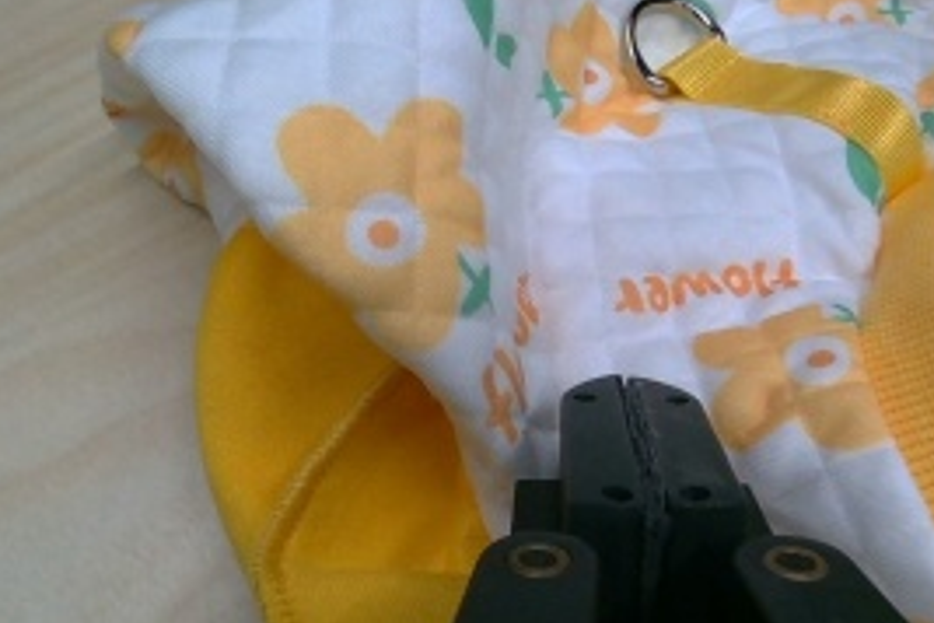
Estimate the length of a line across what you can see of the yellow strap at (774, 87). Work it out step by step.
True size ≈ 4.7 cm
Edges: (694, 47), (923, 161)
Size in pixels = √((923 − 694)² + (161 − 47)²) = 256 px
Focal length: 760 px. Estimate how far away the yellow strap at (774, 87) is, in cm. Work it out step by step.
Depth = focal length × true size / size in pixels = 760 × 4.7 / 256 = 14.0 cm
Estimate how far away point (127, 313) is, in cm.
12.4
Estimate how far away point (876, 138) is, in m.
0.123
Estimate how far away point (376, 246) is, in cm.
8.4
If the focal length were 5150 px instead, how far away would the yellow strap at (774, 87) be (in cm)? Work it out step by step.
Depth = focal length × true size / size in pixels = 5150 × 4.7 / 256 = 94.6 cm
